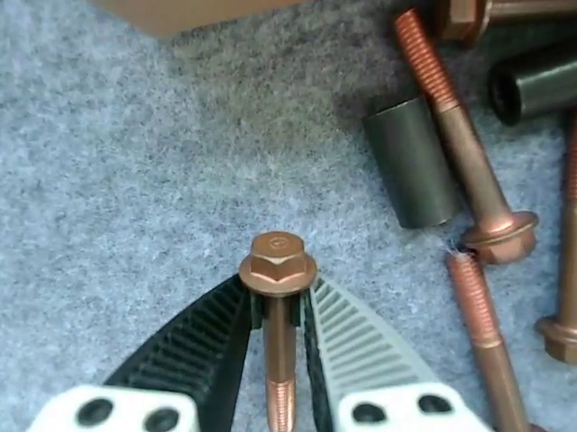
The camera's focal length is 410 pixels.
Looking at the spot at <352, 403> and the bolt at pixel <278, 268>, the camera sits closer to the spot at <352, 403>.
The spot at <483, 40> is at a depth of 11.3 cm.
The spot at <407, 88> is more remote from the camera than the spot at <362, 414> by 4.5 cm.
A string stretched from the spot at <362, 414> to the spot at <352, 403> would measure 0.4 cm.
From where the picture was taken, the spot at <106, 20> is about 11.8 cm away.
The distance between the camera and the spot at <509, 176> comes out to 12.0 cm.
